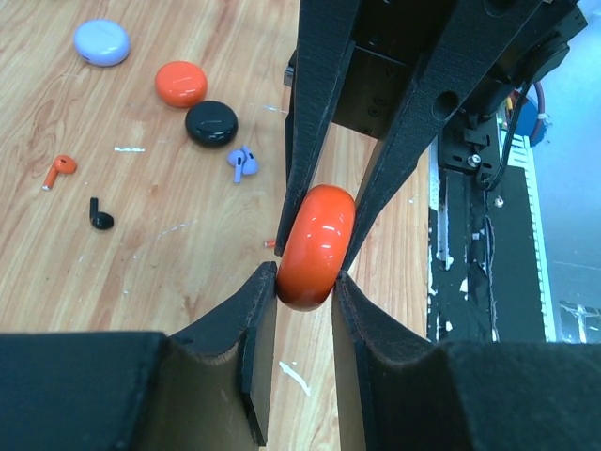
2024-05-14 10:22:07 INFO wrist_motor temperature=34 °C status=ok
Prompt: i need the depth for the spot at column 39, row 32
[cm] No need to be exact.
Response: 37

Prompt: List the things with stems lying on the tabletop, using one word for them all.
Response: Earbuds

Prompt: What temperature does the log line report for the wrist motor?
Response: The log reports a wrist motor temperature of 34 °C.

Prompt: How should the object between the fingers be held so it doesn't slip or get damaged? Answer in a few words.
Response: Grip its sides firmly but gently.

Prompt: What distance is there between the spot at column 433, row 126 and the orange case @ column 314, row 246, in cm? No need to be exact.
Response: 6

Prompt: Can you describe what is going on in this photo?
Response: A dark gripper is holding a glossy orange-red rounded object, with another set of dark robot fingers around it. On the wooden tabletop behind are rounded cases in lavender, orange-red and black, along with small earbuds in similar colours. Black robot hardware and cables are visible on the right.

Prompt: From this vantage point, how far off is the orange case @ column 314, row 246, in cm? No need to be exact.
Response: 12

